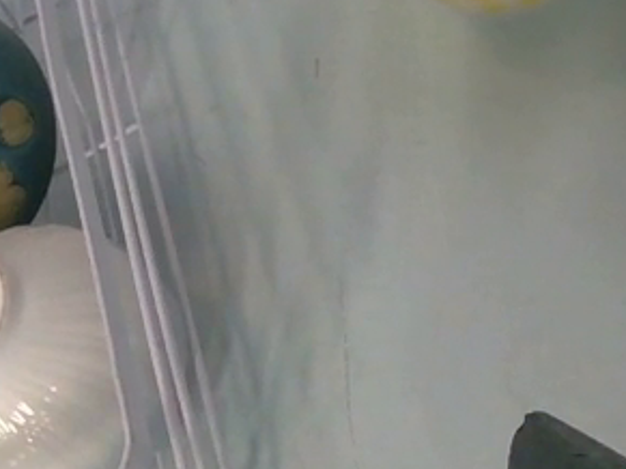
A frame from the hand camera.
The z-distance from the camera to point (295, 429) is 13.4in.
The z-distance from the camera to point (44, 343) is 11.8in.
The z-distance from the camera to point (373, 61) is 16.2in.
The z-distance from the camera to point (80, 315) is 12.1in.
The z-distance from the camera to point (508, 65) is 15.1in.
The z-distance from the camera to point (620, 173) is 13.5in.
